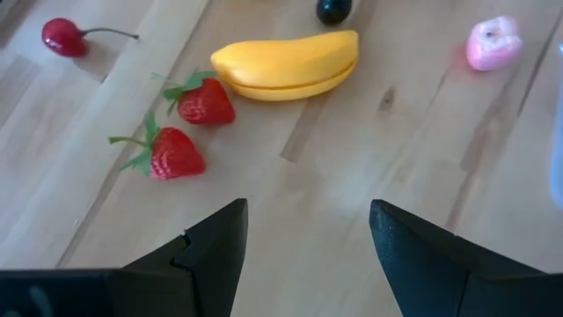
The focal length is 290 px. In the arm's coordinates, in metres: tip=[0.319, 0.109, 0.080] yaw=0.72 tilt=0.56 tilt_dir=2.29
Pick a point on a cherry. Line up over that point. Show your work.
Cherry: pixel (61, 35)
Going straight down, the gripper lands at: (300, 215)
Error right in the picture: about -0.153 m
Error up in the picture: about 0.113 m
Picture right, in the arm's axes = (cos(yaw), sin(yaw)) = (cos(0.72), sin(0.72)) = (0.752, 0.659)
Picture up, in the arm's axes = (-sin(yaw), cos(yaw)) = (-0.659, 0.752)
Move = error right * picture right + error up * picture up = -0.153 * (0.752, 0.659) + 0.113 * (-0.659, 0.752) = (-0.190, -0.016) m
New position = tip + move = (0.319, 0.109) + (-0.190, -0.016) = (0.129, 0.093) m
Distance to move = sqrt((-0.190)^2 + (-0.016)^2) = 0.191 m
Lined up before moving (within 0.02 m)? 0.191 >= 0.02, so no
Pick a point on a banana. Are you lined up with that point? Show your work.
Banana: pixel (286, 65)
Going straight down, the gripper lands at: (300, 215)
Error right in the picture: about -0.009 m
Error up in the picture: about 0.084 m
Picture right, in the arm's axes = (cos(yaw), sin(yaw)) = (cos(0.72), sin(0.72)) = (0.752, 0.659)
Picture up, in the arm's axes = (-sin(yaw), cos(yaw)) = (-0.659, 0.752)
Move = error right * picture right + error up * picture up = -0.009 * (0.752, 0.659) + 0.084 * (-0.659, 0.752) = (-0.062, 0.057) m
New position = tip + move = (0.319, 0.109) + (-0.062, 0.057) = (0.257, 0.166) m
Distance to move = sqrt((-0.062)^2 + 0.057^2) = 0.084 m
Lined up (within 0.02 m)? 0.084 >= 0.02, so no
